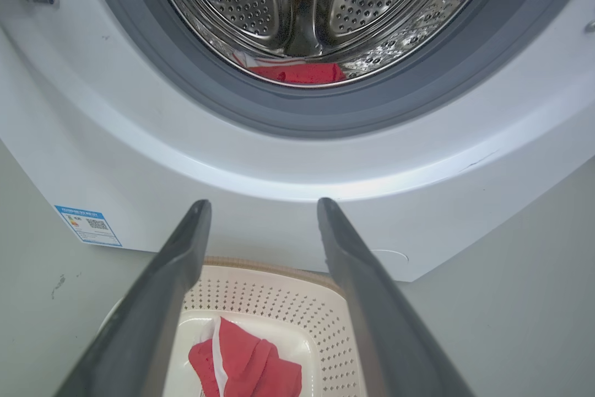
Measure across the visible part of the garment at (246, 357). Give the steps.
Real size ≈ 13.5 cm
Opposite edges: (188, 357), (280, 357)
Size in the image = 280 - 188 = 92 px
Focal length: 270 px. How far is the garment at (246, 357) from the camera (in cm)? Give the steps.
Depth = focal length × real size / size in the image = 270 × 13.5 / 92 = 39.6 cm
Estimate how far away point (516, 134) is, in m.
0.251
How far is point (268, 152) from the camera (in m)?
0.309
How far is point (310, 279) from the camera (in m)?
0.357
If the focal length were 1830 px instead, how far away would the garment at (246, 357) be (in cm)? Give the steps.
Depth = focal length × real size / size in the image = 1830 × 13.5 / 92 = 268.5 cm
